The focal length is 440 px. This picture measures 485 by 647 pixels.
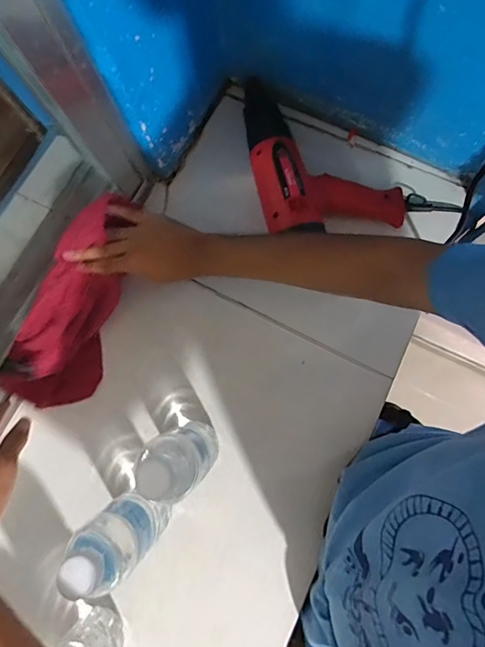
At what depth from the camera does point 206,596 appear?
21.55 inches

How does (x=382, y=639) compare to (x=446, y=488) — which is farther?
(x=382, y=639)

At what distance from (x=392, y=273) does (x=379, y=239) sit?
0.152ft

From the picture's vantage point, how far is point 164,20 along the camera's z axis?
0.438m

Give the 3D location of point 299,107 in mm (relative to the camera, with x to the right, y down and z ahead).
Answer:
(86, -325, 621)

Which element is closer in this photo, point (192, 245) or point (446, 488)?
point (446, 488)

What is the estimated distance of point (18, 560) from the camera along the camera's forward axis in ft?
1.877

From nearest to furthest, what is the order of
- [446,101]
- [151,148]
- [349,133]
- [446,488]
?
[446,488], [446,101], [151,148], [349,133]

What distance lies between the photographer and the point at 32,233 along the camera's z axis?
625 mm

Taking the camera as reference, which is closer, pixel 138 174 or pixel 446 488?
pixel 446 488

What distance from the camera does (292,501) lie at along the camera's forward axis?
0.560 meters

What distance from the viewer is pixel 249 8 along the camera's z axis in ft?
1.601

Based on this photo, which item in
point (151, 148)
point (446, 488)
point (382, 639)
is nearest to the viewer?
point (446, 488)

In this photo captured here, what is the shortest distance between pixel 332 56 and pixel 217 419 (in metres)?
0.473

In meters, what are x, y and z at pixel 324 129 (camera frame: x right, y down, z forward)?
(0.122, -0.288, 0.616)

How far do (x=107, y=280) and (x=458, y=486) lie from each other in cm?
43.9

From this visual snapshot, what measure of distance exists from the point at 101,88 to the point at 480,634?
1.676 ft

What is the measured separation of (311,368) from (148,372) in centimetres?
21.1

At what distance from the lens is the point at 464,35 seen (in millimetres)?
397

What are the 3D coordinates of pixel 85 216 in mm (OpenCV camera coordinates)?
(-190, -131, 528)

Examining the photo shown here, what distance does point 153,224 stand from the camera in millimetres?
523

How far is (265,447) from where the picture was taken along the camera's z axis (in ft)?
1.861

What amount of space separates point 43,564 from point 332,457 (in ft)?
1.194
